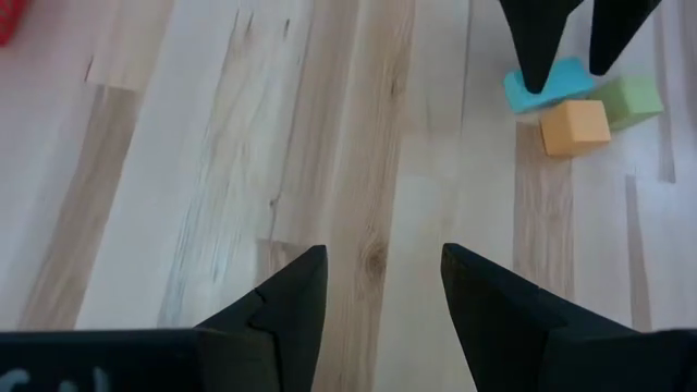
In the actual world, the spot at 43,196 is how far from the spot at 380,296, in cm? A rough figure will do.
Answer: 22
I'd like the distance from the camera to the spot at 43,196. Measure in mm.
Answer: 212
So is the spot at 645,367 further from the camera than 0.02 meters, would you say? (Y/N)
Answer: Y
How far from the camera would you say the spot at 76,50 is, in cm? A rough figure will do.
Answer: 23
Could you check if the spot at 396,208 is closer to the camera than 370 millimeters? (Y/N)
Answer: Y
